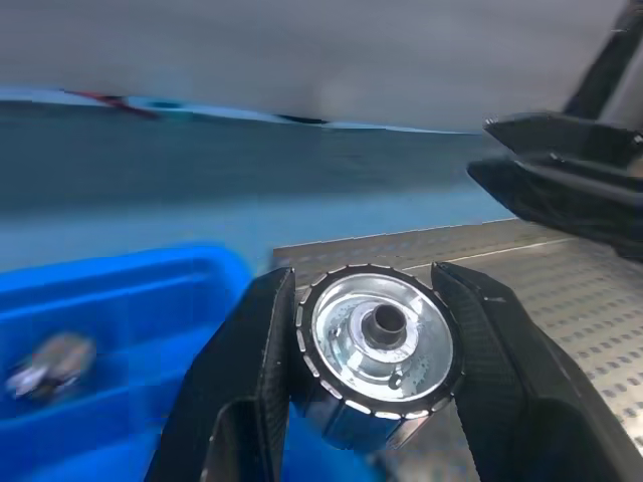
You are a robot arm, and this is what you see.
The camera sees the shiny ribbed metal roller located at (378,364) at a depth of 8.0 centimeters.
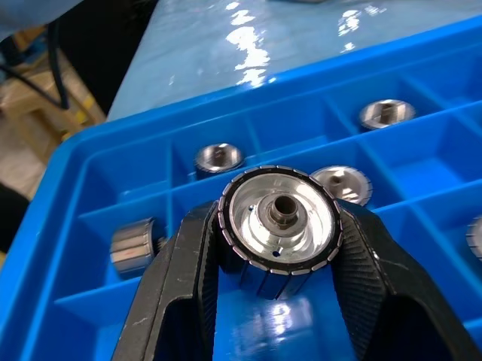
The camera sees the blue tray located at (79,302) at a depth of 11.9 centimeters.
